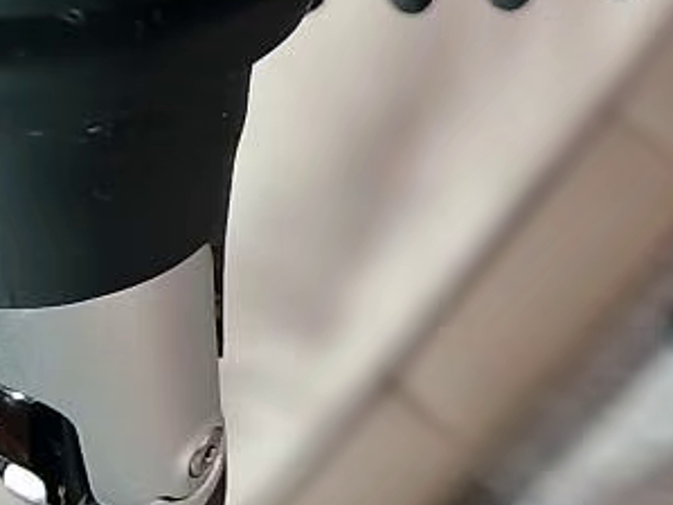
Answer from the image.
sensor-to-point at (343,199) distance	0.335 m
camera range to the point at (61,382)	0.071 m
the point at (464,379) to the point at (615,52) depth separation	0.090 m
the point at (61,382) distance from the point at (464,379)	0.374 m
